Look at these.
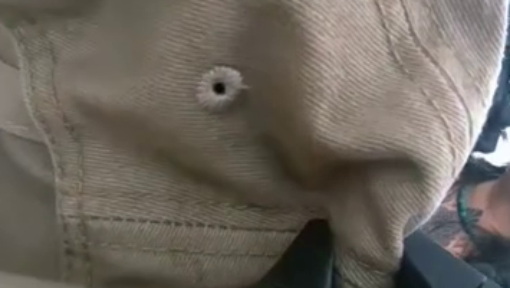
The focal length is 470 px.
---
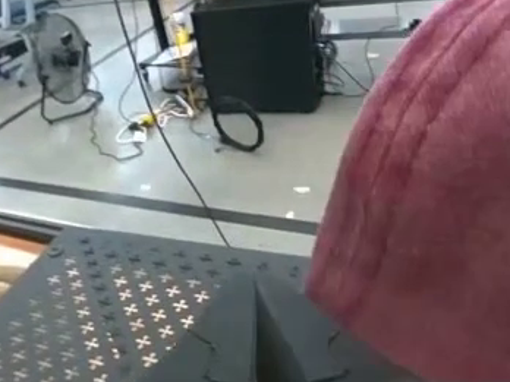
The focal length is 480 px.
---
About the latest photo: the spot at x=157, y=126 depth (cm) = 265.4
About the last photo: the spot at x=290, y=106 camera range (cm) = 248.7
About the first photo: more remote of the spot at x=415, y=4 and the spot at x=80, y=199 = spot at x=80, y=199
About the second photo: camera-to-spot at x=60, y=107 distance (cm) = 310.2
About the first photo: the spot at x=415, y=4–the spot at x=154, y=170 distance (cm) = 6.6
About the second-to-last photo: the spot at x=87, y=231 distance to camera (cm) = 11.2
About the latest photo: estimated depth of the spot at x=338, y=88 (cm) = 261.4
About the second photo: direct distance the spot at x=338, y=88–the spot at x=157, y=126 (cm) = 101.3
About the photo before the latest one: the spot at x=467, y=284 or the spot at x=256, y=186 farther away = spot at x=256, y=186
